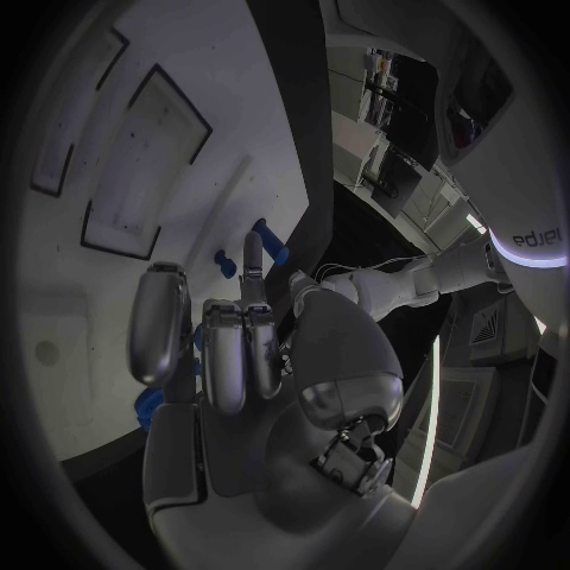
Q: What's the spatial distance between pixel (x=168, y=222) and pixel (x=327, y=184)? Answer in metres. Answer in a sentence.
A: That's roughly 0.284 meters.
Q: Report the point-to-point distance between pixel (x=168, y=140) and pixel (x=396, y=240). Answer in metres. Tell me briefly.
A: About 1.552 meters, straight-line.
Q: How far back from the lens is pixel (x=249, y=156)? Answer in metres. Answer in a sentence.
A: It's roughly 0.112 meters from the lens.
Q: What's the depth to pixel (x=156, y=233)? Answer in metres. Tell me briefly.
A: Somewhere near 0.068 meters.
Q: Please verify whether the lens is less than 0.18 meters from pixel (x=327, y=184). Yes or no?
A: no
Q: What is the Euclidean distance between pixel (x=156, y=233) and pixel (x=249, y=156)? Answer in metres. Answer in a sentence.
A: That's roughly 0.085 meters.
